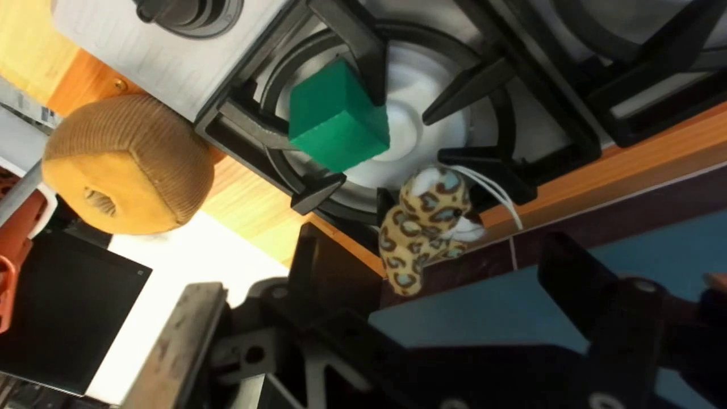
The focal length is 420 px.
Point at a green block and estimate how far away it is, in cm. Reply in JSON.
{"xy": [339, 125], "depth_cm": 15.6}
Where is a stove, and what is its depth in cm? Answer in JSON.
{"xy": [515, 83], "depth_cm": 16.2}
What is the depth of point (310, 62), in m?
0.174
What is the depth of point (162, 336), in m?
0.095
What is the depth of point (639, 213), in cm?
21.2
